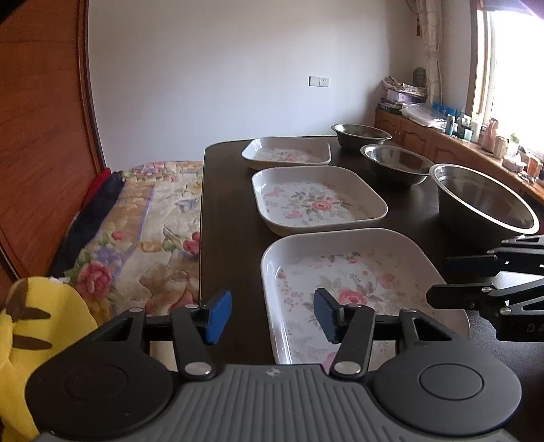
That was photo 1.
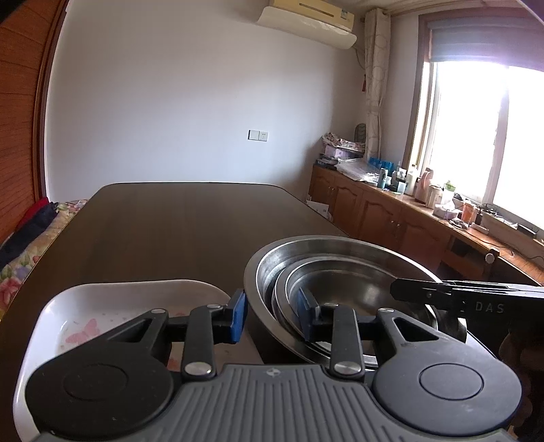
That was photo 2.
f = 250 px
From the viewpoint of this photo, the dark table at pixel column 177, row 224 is 357 mm away.
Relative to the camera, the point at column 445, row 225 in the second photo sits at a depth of 1027 mm.
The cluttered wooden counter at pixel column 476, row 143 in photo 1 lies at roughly 1193 mm from the camera.
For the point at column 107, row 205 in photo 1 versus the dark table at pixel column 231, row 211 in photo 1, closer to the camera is the dark table at pixel column 231, row 211 in photo 1.
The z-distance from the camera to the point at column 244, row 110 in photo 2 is 1800 mm.
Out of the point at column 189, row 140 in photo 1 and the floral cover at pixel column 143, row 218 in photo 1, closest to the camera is the floral cover at pixel column 143, row 218 in photo 1.
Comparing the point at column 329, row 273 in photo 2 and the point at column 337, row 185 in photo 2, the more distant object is the point at column 337, row 185 in photo 2.
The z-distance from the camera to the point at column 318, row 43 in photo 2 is 1700 mm.
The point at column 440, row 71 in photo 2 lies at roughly 1300 mm from the camera.
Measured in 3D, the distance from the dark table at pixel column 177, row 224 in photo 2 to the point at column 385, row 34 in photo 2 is 2252 mm.
